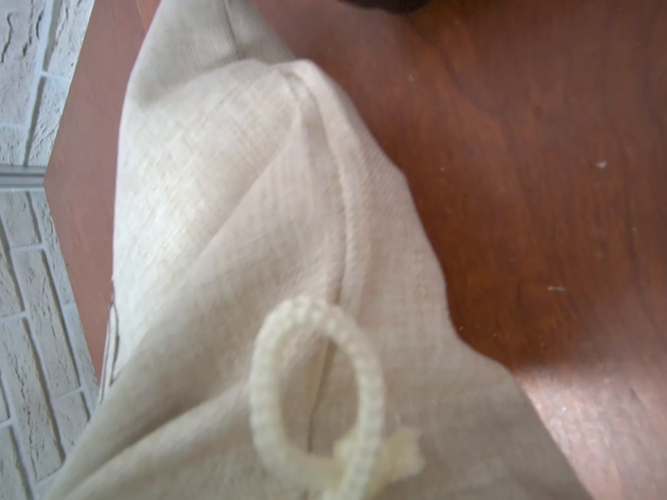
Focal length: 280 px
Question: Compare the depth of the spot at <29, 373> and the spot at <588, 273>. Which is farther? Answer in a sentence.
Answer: The spot at <29, 373> is further.

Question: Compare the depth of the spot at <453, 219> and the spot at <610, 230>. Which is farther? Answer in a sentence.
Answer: The spot at <453, 219> is further.

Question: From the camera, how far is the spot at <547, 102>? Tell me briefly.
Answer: Approximately 9 cm.

